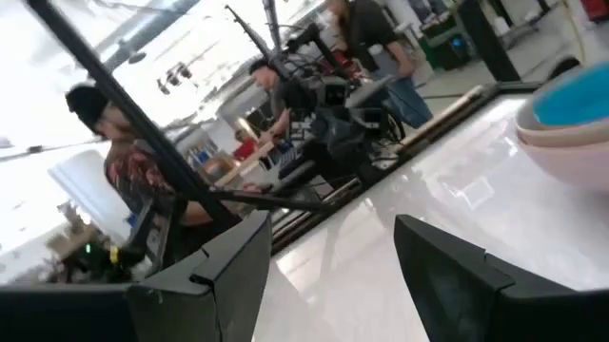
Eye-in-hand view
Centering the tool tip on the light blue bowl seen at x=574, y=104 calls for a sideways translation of 0.299 m right.
